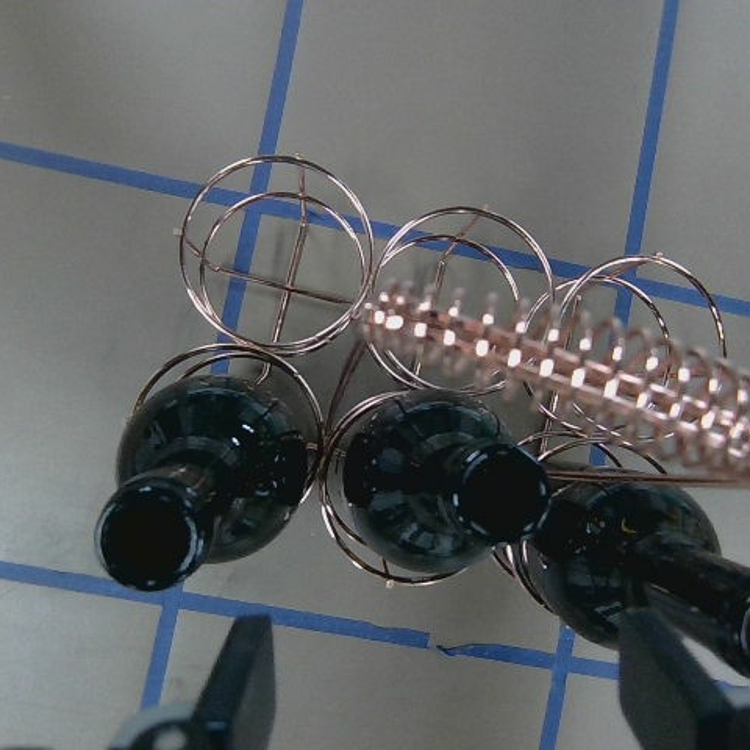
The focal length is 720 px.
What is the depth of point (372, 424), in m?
0.29
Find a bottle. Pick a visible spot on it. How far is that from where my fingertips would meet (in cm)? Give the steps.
Where the fingertips would meet: at (443, 642), depth ≈ 16.0 cm
Bottle: at (164, 514), depth ≈ 17.7 cm
Ahead = object depth − fingertip depth = 17.7 − 16.0 = 1.7 cm
Right of the fingertips ≈ -6.7 cm
Down from the fingertips ≈ -2.5 cm
Distance = √(ahead² + right² + down²) = √(1.7² + (-6.7)² + (-2.5)²) = 7.4 cm
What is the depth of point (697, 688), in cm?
11.8
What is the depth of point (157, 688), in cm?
41.8
